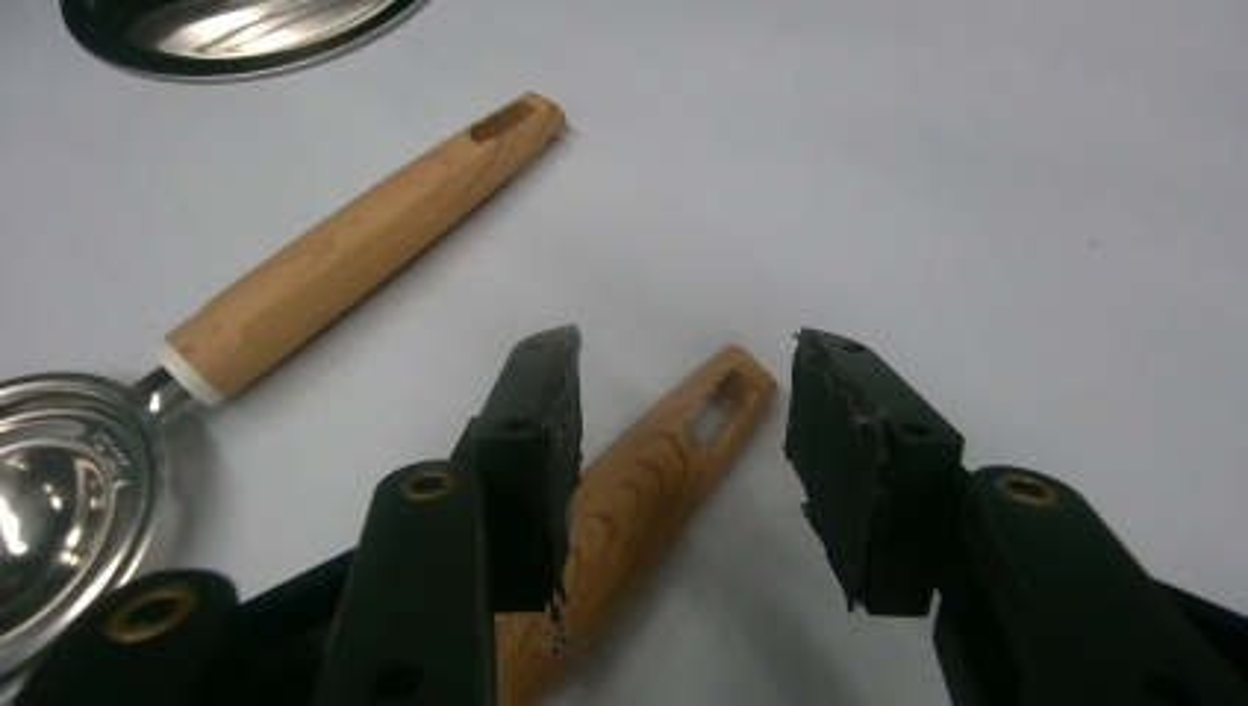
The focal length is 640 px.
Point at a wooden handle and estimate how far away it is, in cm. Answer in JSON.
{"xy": [292, 295], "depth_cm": 15.1}
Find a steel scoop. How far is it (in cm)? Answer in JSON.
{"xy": [83, 457], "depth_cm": 14.0}
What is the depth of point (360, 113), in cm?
20.6
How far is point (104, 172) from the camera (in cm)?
19.5
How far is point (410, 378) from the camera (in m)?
0.159
